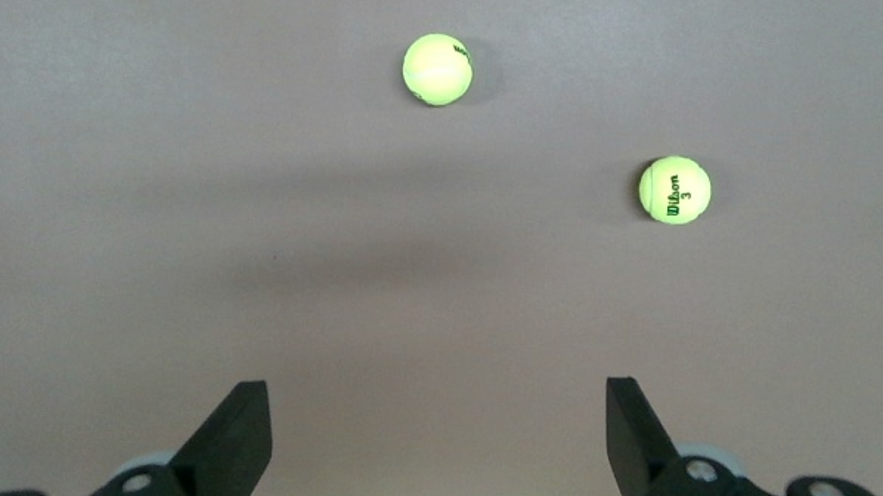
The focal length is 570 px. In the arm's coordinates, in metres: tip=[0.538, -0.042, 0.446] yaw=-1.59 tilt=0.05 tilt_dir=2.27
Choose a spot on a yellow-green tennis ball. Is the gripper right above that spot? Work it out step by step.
Yellow-green tennis ball: at (437, 71)
Where the gripper would land: (478, 173)
Error right in the picture ≈ -0.036 m
Error up in the picture ≈ 0.104 m
Picture right, in the arm's axes = (cos(yaw), sin(yaw)) = (cos(-1.59), sin(-1.59)) = (-0.019, -1.000)
Picture up, in the arm's axes = (-sin(yaw), cos(yaw)) = (1.000, -0.019)
Move = error right · picture right + error up · picture up = -0.036 · (-0.019, -1.000) + 0.104 · (1.000, -0.019) = (0.105, 0.034) m
New position = tip + move = (0.538, -0.042) + (0.105, 0.034) = (0.643, -0.008) m
Distance to move = √(0.105² + 0.034²) = 0.110 m
Lined up (within 0.02 m)? 0.110 ≥ 0.02, so no
